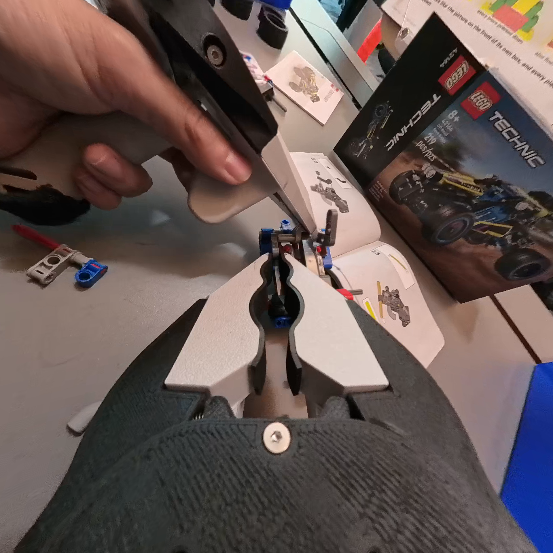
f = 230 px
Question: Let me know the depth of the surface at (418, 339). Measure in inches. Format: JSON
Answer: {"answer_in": 9}

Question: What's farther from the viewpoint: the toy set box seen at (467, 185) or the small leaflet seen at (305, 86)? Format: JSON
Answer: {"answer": "small leaflet"}

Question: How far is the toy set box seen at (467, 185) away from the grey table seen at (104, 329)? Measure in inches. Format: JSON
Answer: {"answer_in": 13}

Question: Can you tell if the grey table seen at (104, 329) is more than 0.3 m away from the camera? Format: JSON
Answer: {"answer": false}

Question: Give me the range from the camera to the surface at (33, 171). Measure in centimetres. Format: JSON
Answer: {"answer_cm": 11}

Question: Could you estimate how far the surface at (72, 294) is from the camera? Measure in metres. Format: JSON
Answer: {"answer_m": 0.13}

